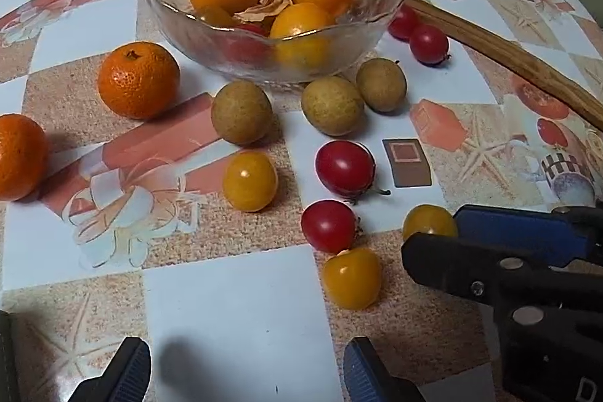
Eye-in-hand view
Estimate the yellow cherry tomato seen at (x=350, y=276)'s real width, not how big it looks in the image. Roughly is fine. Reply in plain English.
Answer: The physical width of the yellow cherry tomato seen at (x=350, y=276) comes out to 2 centimetres.
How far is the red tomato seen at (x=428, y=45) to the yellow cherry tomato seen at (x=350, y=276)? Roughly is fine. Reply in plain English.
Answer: The straight-line distance between the red tomato seen at (x=428, y=45) and the yellow cherry tomato seen at (x=350, y=276) is 14 centimetres.
